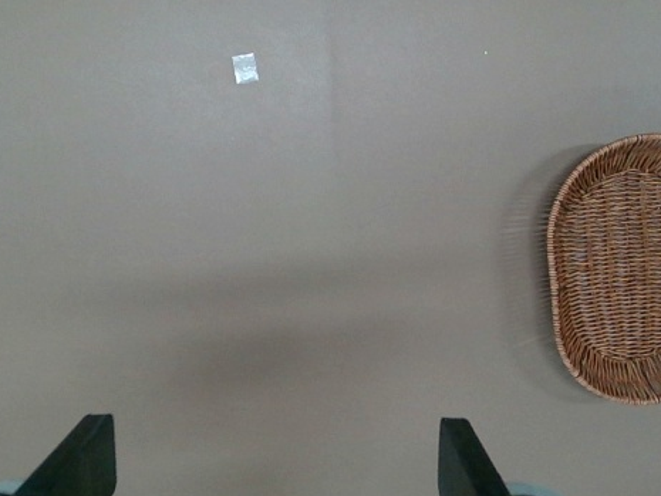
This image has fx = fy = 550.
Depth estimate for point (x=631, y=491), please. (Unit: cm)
About 68.1 cm
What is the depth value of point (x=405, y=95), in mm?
About 593 mm
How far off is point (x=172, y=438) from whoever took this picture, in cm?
About 63.2 cm
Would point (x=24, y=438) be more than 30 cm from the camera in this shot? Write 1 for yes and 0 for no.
1
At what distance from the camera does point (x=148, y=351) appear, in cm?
About 61.4 cm
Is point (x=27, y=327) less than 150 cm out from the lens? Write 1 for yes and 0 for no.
1
